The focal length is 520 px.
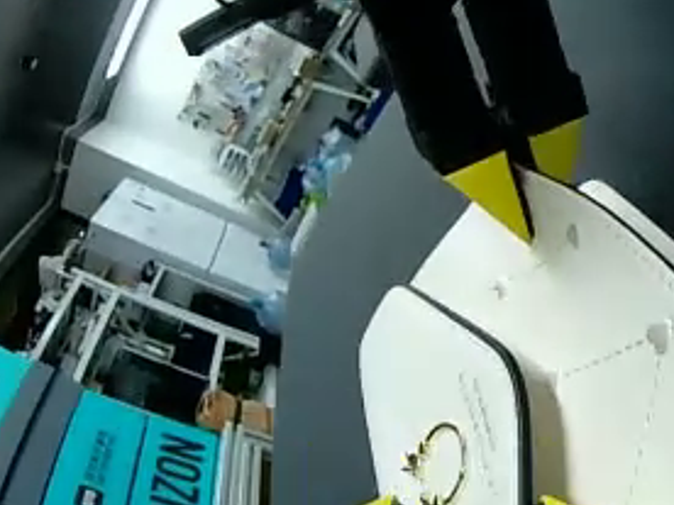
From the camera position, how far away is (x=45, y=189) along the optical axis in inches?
176.37

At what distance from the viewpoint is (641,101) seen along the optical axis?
20.0cm

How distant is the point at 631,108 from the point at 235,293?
3800 mm

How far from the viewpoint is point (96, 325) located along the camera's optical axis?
126.66 inches

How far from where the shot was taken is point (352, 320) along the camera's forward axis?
0.439 m

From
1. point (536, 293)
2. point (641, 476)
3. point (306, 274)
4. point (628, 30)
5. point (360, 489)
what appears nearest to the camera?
point (641, 476)

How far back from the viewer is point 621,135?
0.670 feet

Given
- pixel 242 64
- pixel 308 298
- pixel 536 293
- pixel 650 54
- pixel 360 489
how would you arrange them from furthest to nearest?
pixel 242 64 → pixel 308 298 → pixel 360 489 → pixel 650 54 → pixel 536 293

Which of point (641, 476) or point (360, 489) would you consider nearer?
point (641, 476)

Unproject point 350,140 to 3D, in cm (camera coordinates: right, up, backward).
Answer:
(8.2, 89.4, -407.8)

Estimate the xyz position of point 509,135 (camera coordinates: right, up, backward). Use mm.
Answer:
(53, 39, -156)

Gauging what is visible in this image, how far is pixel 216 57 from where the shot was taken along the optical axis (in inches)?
180.88

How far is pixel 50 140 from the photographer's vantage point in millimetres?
4351

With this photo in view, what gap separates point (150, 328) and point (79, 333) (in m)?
0.583

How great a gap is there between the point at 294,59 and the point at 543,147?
15.551 feet

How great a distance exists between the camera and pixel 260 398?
3593 millimetres

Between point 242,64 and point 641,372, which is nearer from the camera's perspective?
point 641,372

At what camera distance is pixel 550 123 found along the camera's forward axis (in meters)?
0.151

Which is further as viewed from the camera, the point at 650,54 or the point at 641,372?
the point at 650,54

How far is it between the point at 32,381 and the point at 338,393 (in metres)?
0.815

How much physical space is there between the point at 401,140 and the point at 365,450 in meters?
0.339

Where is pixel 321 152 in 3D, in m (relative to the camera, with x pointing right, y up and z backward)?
(-0.146, 0.794, -4.086)

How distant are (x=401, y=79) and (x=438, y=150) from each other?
0.025 metres
